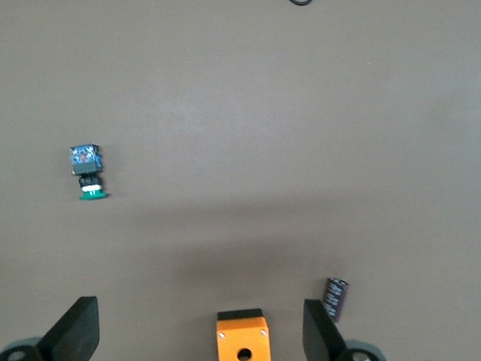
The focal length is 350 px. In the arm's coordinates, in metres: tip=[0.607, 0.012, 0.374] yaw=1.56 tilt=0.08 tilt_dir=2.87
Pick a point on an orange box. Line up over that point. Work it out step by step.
Orange box: pixel (244, 351)
Where the gripper would land: (213, 210)
Error right in the image ~ 0.043 m
Error up in the image ~ -0.202 m
Image right, in the arm's axes = (cos(yaw), sin(yaw)) = (cos(1.56), sin(1.56)) = (0.011, 1.000)
Image up, in the arm's axes = (-sin(yaw), cos(yaw)) = (-1.000, 0.011)
Move = error right * image right + error up * image up = 0.043 * (0.011, 1.000) + (-0.202) * (-1.000, 0.011) = (0.202, 0.041) m
Goal = tip + move = (0.607, 0.012) + (0.202, 0.041) = (0.809, 0.053) m
Distance to move = sqrt(0.202**2 + 0.041**2) = 0.206 m
Lined up already (within 0.02 m)? 0.206 >= 0.02, so no
